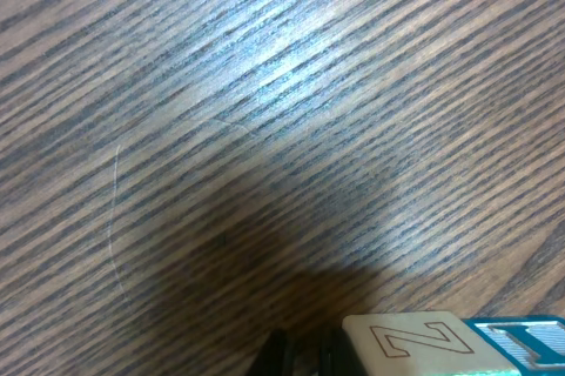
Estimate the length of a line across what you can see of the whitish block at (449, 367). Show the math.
Physical size ≈ 2.9 cm
Opposite edges: (365, 367), (513, 367)
Apparent size = 513 - 365 = 148 px
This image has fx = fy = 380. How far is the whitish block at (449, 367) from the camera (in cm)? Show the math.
Depth = focal length × physical size / apparent size = 380 × 2.9 / 148 = 7.4 cm
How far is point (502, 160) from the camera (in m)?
0.10
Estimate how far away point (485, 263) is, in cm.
10.0
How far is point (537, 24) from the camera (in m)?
0.09
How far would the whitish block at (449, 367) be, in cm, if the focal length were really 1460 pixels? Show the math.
Depth = focal length × physical size / apparent size = 1460 × 2.9 / 148 = 28.6 cm
